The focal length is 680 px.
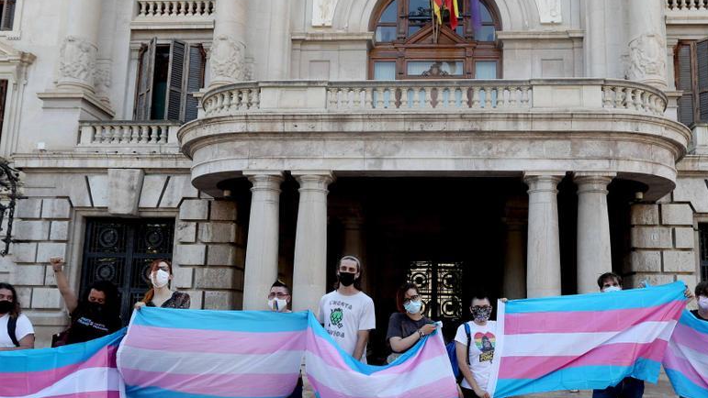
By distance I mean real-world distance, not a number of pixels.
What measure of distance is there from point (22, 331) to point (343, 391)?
3137 mm

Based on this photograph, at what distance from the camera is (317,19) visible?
2152cm

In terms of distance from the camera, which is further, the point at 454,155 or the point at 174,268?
the point at 174,268

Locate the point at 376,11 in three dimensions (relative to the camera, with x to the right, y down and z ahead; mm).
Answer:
(736, -5978, 21964)

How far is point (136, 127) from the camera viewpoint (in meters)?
20.3

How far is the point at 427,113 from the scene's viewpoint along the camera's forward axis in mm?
15071

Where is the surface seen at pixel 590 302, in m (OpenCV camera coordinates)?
(2.50, 1.09, 7.01)

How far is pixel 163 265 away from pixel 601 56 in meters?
16.1

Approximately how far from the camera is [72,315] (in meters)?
6.90

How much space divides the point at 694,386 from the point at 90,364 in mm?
5854

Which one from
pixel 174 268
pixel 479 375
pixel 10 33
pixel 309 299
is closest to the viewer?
pixel 479 375

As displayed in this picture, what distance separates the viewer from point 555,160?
1473 centimetres

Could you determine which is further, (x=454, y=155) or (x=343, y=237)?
(x=343, y=237)

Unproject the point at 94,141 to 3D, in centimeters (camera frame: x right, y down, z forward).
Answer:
(-749, -165, 2042)

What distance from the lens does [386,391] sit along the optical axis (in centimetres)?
620

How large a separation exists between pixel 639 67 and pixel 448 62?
5.75 metres

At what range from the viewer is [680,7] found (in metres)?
20.5

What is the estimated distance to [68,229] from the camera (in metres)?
20.0

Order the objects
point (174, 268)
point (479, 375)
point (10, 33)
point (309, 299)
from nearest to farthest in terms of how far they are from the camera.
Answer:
point (479, 375), point (309, 299), point (174, 268), point (10, 33)

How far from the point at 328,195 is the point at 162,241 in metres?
4.99

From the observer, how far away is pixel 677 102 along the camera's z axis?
19411 millimetres

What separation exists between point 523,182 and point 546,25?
7.54 metres

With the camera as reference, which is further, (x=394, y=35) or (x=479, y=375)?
(x=394, y=35)
